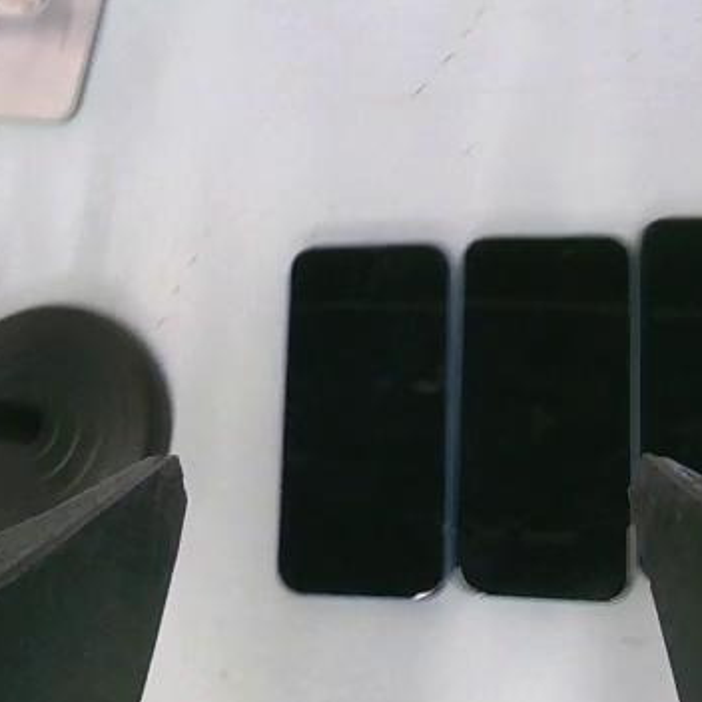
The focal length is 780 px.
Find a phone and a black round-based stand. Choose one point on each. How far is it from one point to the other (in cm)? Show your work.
Phone: pixel (365, 419), depth ≈ 31.9 cm
Black round-based stand: pixel (68, 361), depth ≈ 33.6 cm
Difference across the image ≈ 13.2 cm
Depth difference = 33.6 - 31.9 = 1.7 cm
Straight-line distance = sqrt(difference across the image^2 + depth difference^2) = sqrt(13.2^2 + 1.7^2) = 13.3 cm
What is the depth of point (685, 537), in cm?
12.3
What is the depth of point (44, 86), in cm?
37.6
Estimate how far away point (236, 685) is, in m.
0.315
